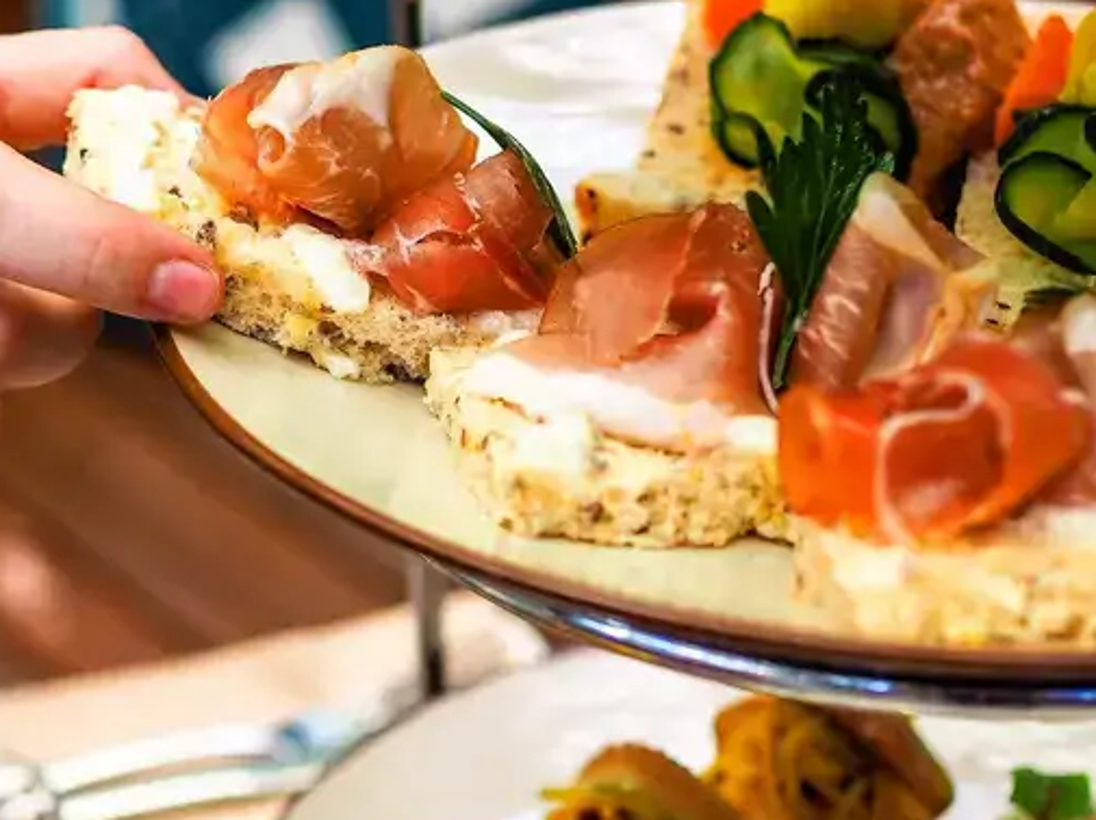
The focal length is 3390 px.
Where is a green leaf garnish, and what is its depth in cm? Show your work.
Location: (814, 200)
Edges: (775, 387), (847, 77)
Size in the image = √((847 - 775)² + (387 - 77)²) = 318 px
True size ≈ 4.6 cm
Depth = focal length × true size / size in the image = 3390 × 4.6 / 318 = 49.0 cm
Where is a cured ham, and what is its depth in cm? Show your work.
Location: (932, 445)
Edges: (782, 476), (1090, 411)
Size in the image = √((1090 - 782)² + (476 - 411)²) = 315 px
True size ≈ 4.2 cm
Depth = focal length × true size / size in the image = 3390 × 4.2 / 315 = 45.2 cm
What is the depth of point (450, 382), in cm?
49.4
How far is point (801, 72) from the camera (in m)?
0.58
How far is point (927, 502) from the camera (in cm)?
45.6
